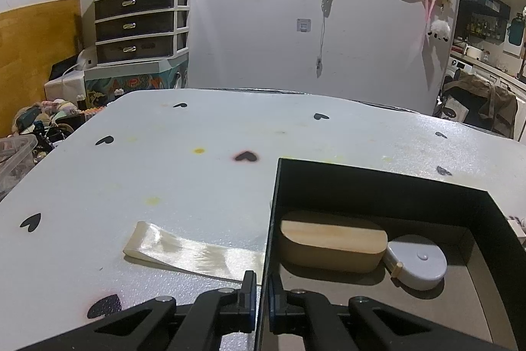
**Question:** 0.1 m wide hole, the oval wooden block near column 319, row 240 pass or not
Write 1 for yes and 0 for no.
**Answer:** 1

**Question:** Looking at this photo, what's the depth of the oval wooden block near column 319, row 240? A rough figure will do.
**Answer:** 0.21 m.

